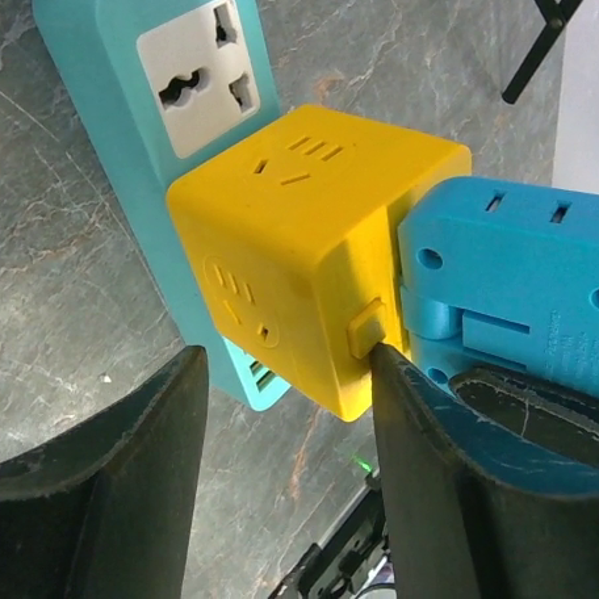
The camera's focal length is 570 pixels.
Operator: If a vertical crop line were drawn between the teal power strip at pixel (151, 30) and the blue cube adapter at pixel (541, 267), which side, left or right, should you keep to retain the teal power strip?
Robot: left
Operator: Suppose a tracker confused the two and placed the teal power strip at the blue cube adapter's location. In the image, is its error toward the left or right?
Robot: right
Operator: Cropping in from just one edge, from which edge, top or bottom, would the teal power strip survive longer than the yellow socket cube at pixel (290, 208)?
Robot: bottom
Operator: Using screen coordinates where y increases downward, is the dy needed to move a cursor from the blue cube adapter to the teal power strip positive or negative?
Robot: negative
